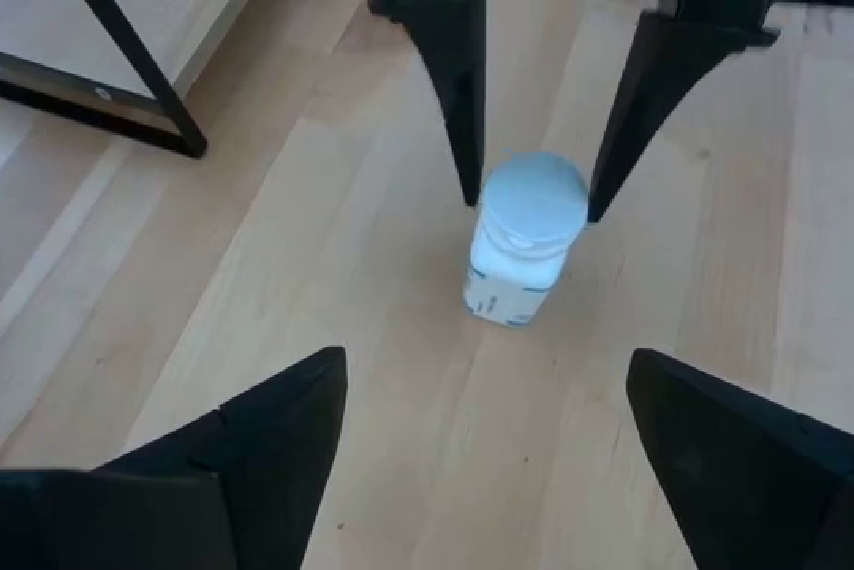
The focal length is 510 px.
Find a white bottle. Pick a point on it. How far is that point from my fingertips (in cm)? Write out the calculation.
Where the fingertips would meet: pixel (488, 379), depth ≈ 11.0 cm
White bottle: pixel (533, 216), depth ≈ 18.4 cm
Forward = object depth − fingertip depth = 18.4 − 11.0 = 7.4 cm
Right of the fingertips ≈ 2.3 cm
Down from the fingertips ≈ -4.5 cm
Straight-line distance = √(forward² + right² + down²) = √(7.4² + 2.3² + (-4.5)²) = 9.0 cm
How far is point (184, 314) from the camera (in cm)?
25.5
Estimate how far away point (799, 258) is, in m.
0.273
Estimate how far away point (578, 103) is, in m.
0.308
